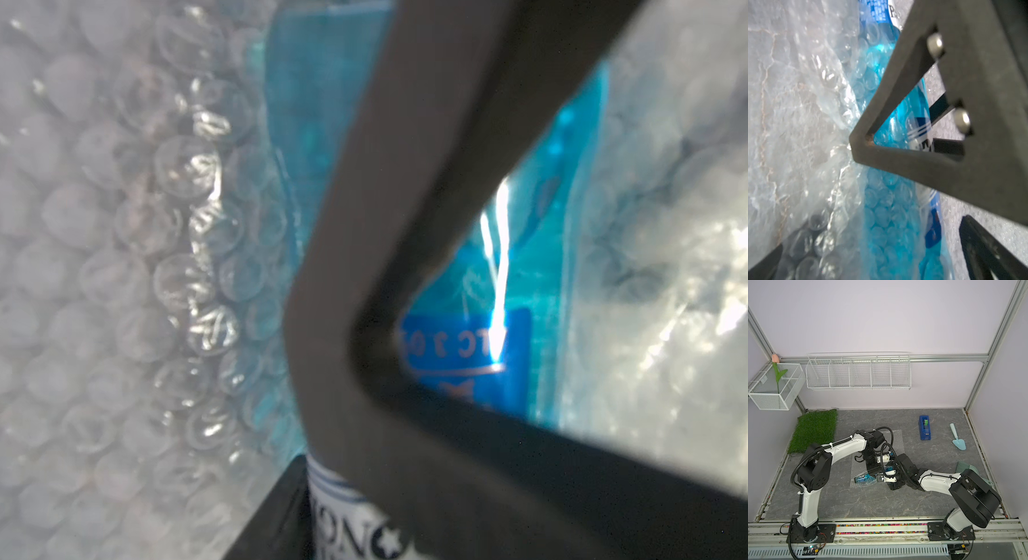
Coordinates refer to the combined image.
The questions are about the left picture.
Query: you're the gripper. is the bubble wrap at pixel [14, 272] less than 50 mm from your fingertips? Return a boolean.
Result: false
